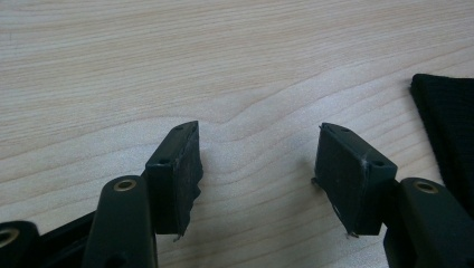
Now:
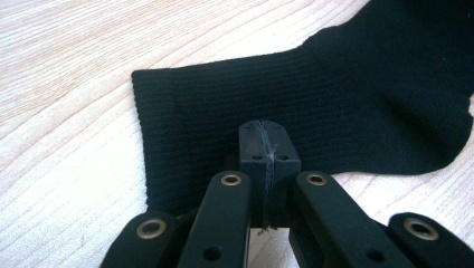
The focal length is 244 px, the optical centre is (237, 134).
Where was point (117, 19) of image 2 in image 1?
[361, 15]
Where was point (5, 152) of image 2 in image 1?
[265, 112]
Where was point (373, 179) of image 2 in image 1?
out of view
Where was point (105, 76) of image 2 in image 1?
[352, 67]
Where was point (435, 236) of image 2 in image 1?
on the gripper
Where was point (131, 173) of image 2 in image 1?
hidden
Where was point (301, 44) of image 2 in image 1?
out of view
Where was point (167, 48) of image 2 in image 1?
[413, 56]
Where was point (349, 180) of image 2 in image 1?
out of view
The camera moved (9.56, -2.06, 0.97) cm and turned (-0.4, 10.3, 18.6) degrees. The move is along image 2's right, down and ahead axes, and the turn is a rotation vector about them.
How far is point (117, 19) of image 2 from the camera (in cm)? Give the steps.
Match in image 1: (361, 15)
Lens distortion: small
With the camera's turn undone = (361, 15) rotated by (0.4, -10.3, -18.6) degrees = (270, -5)
Shift in x = 270 - 117 = 153 px
Pixels from centre = 270 - 237 = 33 px
Depth = (focal length * move right - pixels from centre * move ahead) / shift = (244 * 9.56 - 33 * 0.97) / 153 = (2332.64 - 32.01) / 153 = 2300.63 / 153 = 15.0 cm
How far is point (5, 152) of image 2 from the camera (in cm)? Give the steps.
Match in image 1: (265, 112)
Lens distortion: small
With the camera's turn undone = (265, 112) rotated by (0.4, -10.3, -18.6) degrees = (213, 110)
Shift in x = 213 - 5 = 208 px
Pixels from centre = 213 - 237 = -24 px
Depth = (focal length * move right - pixels from centre * move ahead) / shift = (244 * 9.56 - (-24) * 0.97) / 208 = (2332.64 - (-23.28)) / 208 = 2355.92 / 208 = 11.3 cm
